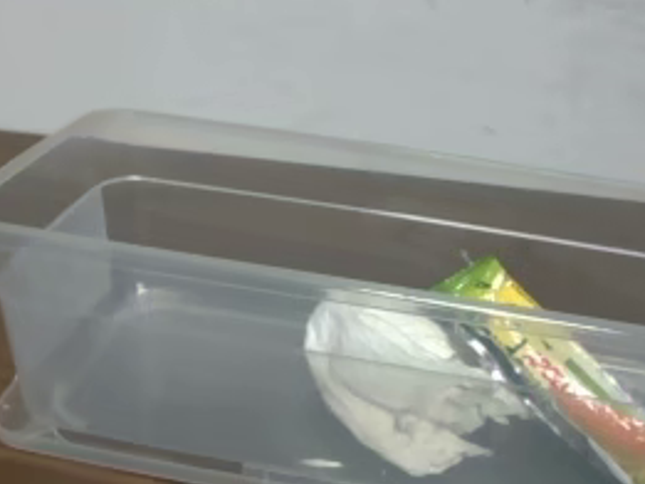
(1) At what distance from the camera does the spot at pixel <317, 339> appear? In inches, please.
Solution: 11in
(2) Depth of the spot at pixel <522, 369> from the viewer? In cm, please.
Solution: 27cm
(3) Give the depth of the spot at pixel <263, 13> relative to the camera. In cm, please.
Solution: 59cm
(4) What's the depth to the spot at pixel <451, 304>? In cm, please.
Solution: 26cm
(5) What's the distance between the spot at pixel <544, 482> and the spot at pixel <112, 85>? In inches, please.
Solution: 18in
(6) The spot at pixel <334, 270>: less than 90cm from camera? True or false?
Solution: true
